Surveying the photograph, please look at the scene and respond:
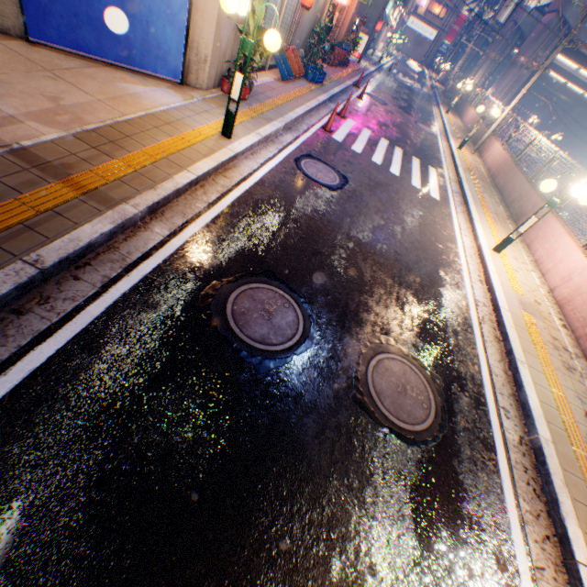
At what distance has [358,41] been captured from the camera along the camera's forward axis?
56.9ft

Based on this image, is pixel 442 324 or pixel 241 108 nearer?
pixel 442 324

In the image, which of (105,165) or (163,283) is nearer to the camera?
(163,283)

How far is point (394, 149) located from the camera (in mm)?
11469

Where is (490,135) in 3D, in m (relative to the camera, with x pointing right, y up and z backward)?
(11.24, 9.04, -16.77)

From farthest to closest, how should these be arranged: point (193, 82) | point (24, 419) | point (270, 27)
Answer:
1. point (270, 27)
2. point (193, 82)
3. point (24, 419)

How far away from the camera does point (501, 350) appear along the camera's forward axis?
542cm

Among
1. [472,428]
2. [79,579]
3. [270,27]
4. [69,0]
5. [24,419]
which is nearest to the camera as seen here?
[79,579]

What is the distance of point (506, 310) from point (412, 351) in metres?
3.12

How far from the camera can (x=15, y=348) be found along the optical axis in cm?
253

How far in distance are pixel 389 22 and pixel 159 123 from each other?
32819 mm

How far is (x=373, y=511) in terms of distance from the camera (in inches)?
111

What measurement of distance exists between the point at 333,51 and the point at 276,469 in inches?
648

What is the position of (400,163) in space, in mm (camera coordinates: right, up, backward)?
(3848, 4674, -10570)

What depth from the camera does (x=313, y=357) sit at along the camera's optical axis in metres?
3.70

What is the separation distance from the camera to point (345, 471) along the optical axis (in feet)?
9.72

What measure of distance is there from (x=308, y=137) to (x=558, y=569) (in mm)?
9646

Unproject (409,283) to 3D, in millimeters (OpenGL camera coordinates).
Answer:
(2247, 186, -5684)

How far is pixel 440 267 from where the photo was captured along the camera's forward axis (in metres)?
6.64

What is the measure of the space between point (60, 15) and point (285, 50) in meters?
7.98

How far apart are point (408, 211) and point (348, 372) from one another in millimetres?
5883

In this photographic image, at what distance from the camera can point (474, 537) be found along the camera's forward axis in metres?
3.05

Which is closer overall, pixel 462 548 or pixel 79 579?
pixel 79 579
